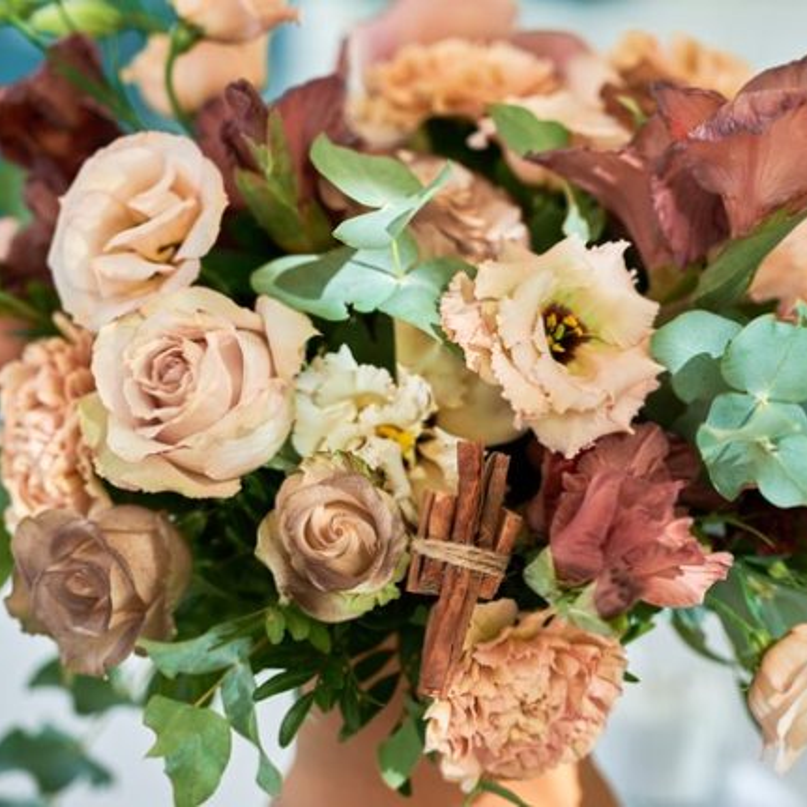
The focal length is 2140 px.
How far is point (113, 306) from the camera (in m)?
0.652
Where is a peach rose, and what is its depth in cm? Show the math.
Position in the image: (193, 392)
Opposite edges: (96, 461), (302, 315)
Size in the image = √((302 − 96)² + (461 − 315)²) = 252 px
Real size ≈ 7.4 cm
Distance = focal length × real size / size in the image = 2140 × 7.4 / 252 = 62.8 cm
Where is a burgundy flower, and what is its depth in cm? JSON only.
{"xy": [733, 156], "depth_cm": 61.0}
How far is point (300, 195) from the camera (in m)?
0.669
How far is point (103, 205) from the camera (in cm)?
65.7
